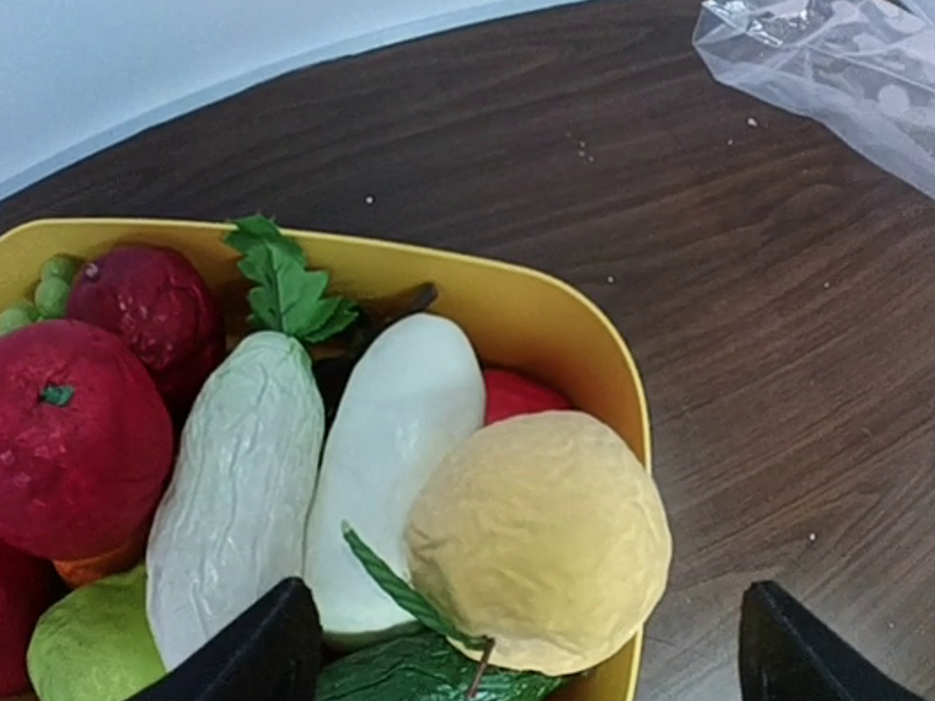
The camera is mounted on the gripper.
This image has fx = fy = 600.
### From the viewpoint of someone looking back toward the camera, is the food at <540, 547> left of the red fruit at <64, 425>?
yes

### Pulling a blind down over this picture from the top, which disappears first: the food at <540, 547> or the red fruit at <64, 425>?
the red fruit

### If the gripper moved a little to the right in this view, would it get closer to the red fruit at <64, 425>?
no

